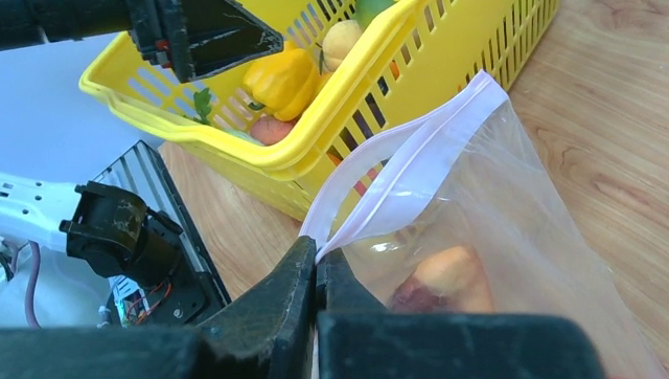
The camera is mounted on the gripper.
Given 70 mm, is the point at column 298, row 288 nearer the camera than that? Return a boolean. False
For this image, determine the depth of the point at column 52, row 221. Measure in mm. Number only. 452
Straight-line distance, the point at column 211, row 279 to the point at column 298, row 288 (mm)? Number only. 480
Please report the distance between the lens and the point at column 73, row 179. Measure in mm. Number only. 785
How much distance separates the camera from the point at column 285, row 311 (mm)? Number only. 87
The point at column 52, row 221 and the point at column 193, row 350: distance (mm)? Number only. 498
